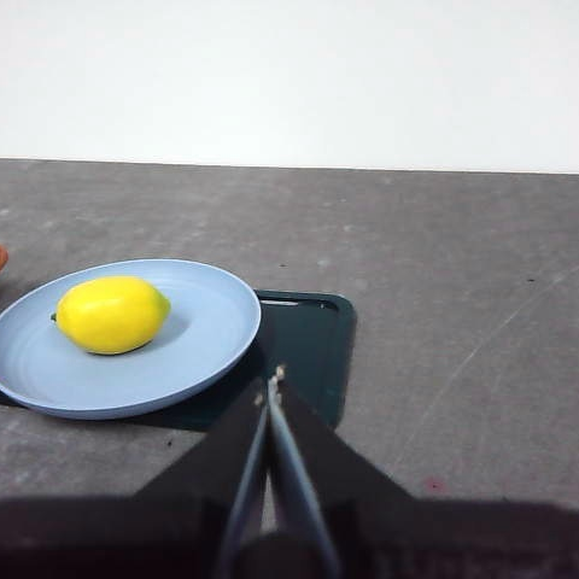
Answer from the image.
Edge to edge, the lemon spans 76 mm.
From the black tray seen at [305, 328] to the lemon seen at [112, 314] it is 149 mm.
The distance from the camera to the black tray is 432 mm.
